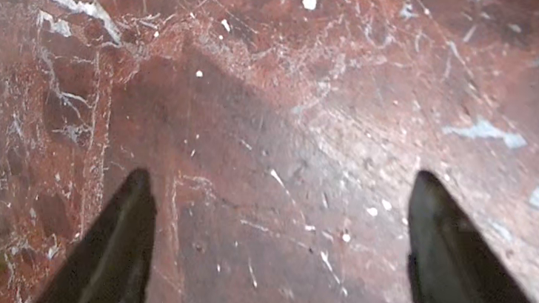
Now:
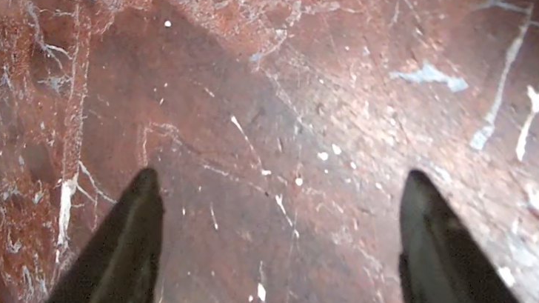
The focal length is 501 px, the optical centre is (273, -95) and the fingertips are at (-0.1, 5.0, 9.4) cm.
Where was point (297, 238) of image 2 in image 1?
[344, 296]
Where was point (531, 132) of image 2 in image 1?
out of view
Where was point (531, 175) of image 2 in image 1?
out of view
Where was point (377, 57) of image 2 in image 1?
[428, 112]
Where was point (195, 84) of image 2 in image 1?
[230, 136]
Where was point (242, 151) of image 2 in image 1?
[283, 206]
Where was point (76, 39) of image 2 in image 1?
[96, 87]
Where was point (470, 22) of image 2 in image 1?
[526, 79]
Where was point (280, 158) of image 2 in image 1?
[325, 214]
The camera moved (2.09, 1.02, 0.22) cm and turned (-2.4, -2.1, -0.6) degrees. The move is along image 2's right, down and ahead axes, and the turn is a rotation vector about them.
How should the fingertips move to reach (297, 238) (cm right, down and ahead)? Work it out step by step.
Same point in image 1: (344, 296)
Lens distortion: small
Without the rotation = (344, 296) rotated by (2.4, 2.1, 0.6) degrees = (356, 266)
Shift in x = 356 − 297 = 59 px
Pixels from centre = 356 − 273 = 83 px
Depth = (focal length × move right − pixels from centre × move ahead) ÷ shift = (501 × 2.09 − 83 × 0.22) ÷ 59 = (1047.09 − 18.26) ÷ 59 = 1028.83 ÷ 59 = 17.4 cm
Right of the camera ≈ 0.8 cm
Down from the camera ≈ 10.8 cm
From the fingertips = (right, down, depth) − fingertips = (0.8, 10.8, 17.4) − (-0.1, 5.0, 9.4) = (0.9, 5.8, 8.0) cm
Between the fingers? no
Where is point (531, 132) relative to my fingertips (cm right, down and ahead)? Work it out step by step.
Same point in image 1: out of view, so can't triangulate
Depth ≈ 12.3 cm
Right of the camera ≈ 6.4 cm
Down from the camera ≈ 5.2 cm
From the fingertips = (right, down, depth) − fingertips = (6.4, 5.2, 12.3) − (-0.1, 5.0, 9.4) = (6.5, 0.2, 2.9) cm
Between the fingers? no
